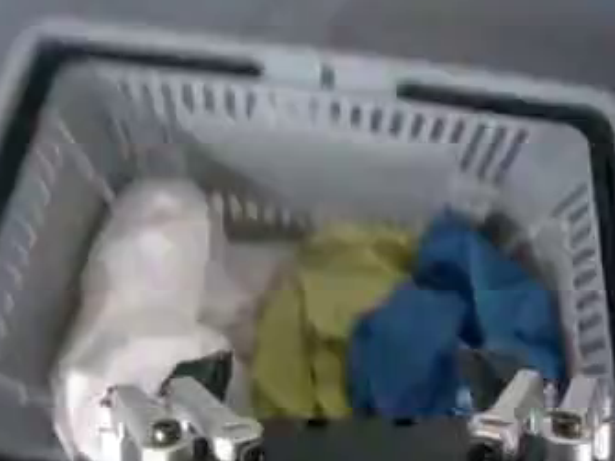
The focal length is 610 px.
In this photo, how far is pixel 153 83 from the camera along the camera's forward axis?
419 mm

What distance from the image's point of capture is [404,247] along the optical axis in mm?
504

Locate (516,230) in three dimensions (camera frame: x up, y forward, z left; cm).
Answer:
(0.0, 48.2, -16.8)

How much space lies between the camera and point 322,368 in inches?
17.88

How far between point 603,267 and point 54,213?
357 mm

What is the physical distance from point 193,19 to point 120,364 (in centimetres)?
40.7

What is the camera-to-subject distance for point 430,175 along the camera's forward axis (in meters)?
0.465

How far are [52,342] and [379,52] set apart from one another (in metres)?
0.417

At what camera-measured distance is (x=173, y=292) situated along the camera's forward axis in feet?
1.415

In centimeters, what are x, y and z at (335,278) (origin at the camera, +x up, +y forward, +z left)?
(-3.7, 47.1, -2.2)

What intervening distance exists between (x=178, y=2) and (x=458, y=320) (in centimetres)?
45.7

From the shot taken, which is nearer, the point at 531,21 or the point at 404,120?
the point at 404,120

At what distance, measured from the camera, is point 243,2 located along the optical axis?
655 mm

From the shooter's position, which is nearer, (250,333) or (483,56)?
(250,333)

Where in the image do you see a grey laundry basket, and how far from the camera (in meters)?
[289, 100], 0.418 meters

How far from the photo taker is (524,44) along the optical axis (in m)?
0.640

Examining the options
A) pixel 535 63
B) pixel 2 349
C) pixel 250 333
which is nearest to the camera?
pixel 2 349

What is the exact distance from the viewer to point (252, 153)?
46.8 centimetres
